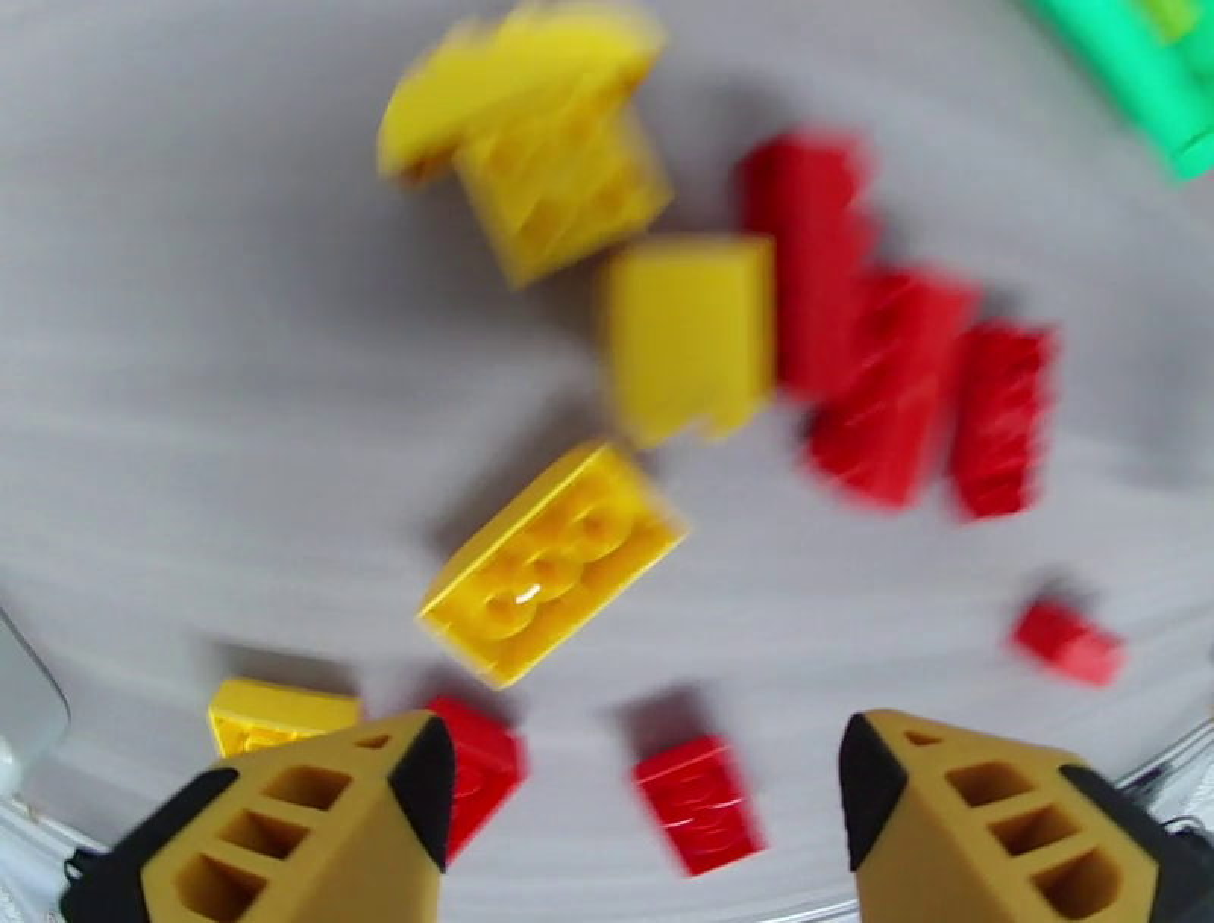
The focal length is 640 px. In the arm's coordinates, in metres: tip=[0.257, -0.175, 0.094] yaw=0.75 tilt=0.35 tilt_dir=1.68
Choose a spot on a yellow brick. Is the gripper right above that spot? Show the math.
Yellow brick: pixel (551, 563)
Where the gripper would land: (574, 588)
Offset right in the picture ≈ -0.005 m
Offset up in the picture ≈ 0.006 m
Picture right, in the arm's axes = (cos(yaw), sin(yaw)) = (cos(0.75), sin(0.75)) = (0.732, 0.682)
Picture up, in the arm's axes = (-sin(yaw), cos(yaw)) = (-0.682, 0.732)
Move = offset right × picture right + offset up × picture up = -0.005 × (0.732, 0.682) + 0.006 × (-0.682, 0.732) = (-0.008, 0.001) m
Target = tip + move = (0.257, -0.175) + (-0.008, 0.001) = (0.249, -0.174) m
Length of the move = √((-0.008)² + 0.001²) = 0.008 m
Lined up (within 0.02 m)? 0.008 < 0.02, so yes
